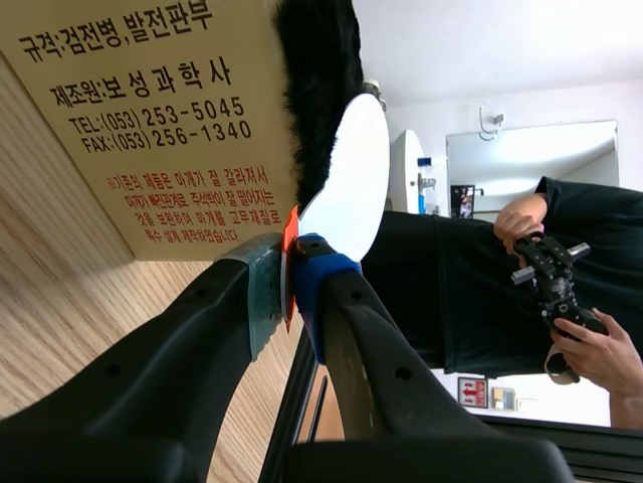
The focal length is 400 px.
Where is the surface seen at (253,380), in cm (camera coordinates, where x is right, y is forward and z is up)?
(-5.7, 30.1, -10.9)

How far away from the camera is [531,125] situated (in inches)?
82.07

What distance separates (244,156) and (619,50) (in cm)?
215.1

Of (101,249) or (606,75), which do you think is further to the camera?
(606,75)

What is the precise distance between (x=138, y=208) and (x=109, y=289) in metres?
0.04

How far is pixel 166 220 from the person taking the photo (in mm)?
165

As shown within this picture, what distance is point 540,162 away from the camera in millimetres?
2330

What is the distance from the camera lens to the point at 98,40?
11.9 centimetres

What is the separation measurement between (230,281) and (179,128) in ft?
0.24

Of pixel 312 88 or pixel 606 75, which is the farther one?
pixel 606 75

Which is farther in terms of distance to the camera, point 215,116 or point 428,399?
point 215,116

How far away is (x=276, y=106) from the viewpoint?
120 mm

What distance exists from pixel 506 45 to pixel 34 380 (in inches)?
77.85

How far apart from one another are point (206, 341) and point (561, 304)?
2.246 ft

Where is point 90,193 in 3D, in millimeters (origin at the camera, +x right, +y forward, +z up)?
(-100, 164, 19)

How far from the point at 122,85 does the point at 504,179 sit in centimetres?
272.0

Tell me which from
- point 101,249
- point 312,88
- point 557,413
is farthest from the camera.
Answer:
point 557,413

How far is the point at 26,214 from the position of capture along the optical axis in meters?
0.14

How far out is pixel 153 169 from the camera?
14.9 cm

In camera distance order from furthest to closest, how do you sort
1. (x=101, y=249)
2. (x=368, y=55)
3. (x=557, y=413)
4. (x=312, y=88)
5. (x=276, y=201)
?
(x=557, y=413) → (x=368, y=55) → (x=101, y=249) → (x=276, y=201) → (x=312, y=88)

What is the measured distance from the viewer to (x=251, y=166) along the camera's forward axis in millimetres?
137

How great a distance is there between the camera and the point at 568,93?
6.580 ft

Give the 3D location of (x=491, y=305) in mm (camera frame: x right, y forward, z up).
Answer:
(323, 771, -131)
